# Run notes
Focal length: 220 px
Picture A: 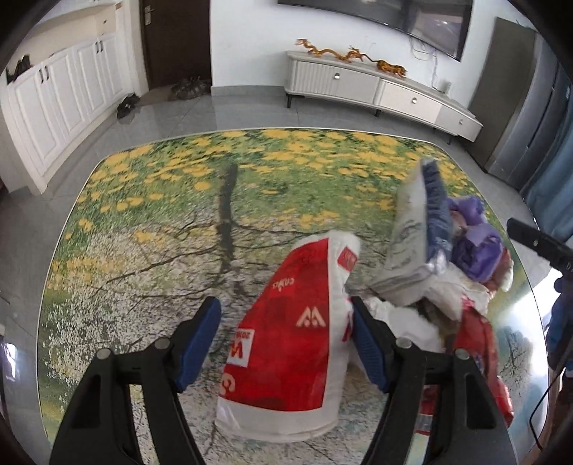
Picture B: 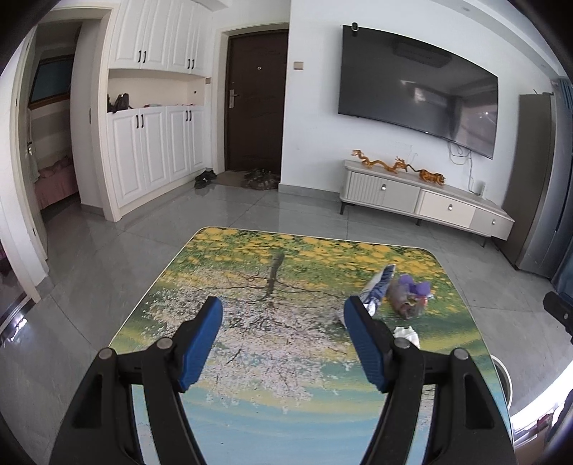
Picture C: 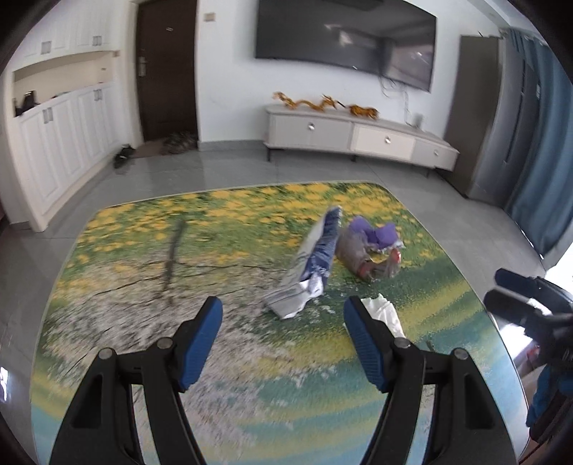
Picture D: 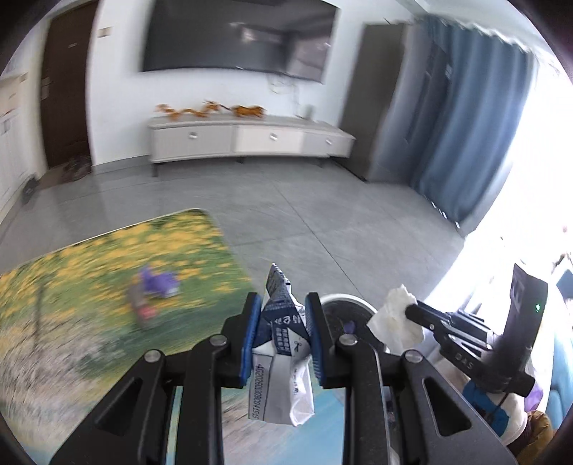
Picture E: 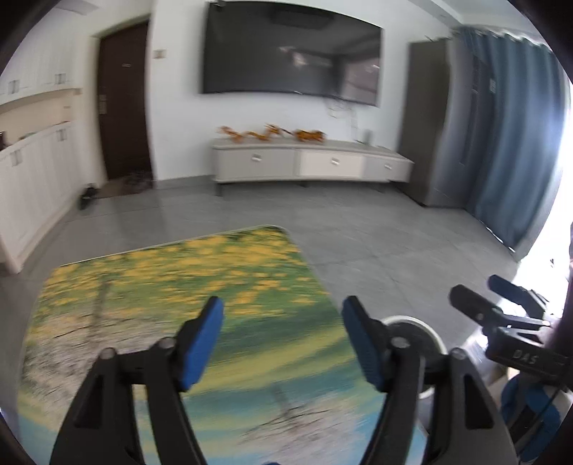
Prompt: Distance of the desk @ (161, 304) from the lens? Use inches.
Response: 11.6 in

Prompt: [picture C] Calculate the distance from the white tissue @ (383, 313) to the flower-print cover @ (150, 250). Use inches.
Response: 11.4 in

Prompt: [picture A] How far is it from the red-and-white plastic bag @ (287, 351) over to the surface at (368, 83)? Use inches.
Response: 65.2 in

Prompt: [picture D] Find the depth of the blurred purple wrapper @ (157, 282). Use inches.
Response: 9.9 in

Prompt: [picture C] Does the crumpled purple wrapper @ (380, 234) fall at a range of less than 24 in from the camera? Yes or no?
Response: Yes

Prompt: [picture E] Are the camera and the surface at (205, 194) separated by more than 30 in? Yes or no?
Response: Yes

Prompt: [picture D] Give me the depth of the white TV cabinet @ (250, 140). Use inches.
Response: 61.6 in

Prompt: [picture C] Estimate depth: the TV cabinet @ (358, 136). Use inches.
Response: 58.2 in

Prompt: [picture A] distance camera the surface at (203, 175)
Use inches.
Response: 8.3 in

